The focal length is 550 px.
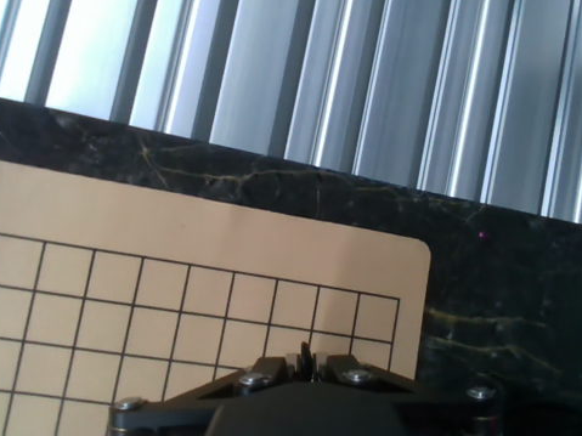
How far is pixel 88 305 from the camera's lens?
272 millimetres

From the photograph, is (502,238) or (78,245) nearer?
(78,245)

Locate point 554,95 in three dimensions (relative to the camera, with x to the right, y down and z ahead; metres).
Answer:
(0.158, -0.074, 0.323)

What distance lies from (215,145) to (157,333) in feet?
0.33

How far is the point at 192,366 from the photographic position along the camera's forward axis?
0.28 metres

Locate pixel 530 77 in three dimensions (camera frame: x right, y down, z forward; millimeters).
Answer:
(143, -84, 322)

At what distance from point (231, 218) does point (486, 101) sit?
163mm

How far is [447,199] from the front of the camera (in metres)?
0.31

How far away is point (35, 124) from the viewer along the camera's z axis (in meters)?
0.27

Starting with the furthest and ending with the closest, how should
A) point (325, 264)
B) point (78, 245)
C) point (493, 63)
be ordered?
1. point (493, 63)
2. point (325, 264)
3. point (78, 245)

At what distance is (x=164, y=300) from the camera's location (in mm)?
278

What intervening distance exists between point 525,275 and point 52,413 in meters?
0.26

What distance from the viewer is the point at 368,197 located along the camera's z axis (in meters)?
0.30

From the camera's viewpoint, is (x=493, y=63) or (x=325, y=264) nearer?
(x=325, y=264)

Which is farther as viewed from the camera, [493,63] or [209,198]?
[493,63]

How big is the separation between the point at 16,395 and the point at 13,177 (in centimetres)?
10.2

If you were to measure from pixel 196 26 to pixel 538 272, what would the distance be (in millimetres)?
235

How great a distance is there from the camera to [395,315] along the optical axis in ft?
0.98

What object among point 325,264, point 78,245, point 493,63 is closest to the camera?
point 78,245

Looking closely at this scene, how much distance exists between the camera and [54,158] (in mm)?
273

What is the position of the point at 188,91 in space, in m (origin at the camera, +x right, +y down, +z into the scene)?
(-0.053, -0.066, 0.288)

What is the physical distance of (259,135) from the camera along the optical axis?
29.2 centimetres

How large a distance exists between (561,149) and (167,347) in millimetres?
251
